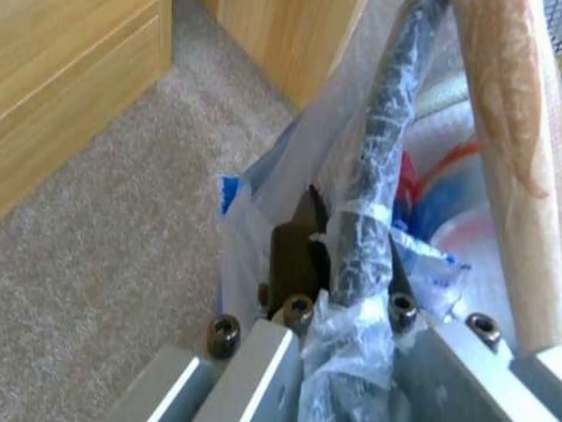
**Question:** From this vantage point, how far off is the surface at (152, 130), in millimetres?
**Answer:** 437 mm

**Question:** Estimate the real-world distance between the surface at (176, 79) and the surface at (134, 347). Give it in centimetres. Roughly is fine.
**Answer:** 24 cm

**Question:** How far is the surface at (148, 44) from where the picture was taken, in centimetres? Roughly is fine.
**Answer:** 41 cm

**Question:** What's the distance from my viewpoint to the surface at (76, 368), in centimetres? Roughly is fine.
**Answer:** 34 cm

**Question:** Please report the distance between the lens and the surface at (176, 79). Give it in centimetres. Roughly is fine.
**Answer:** 47 cm

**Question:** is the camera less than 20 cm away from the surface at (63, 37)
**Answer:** no

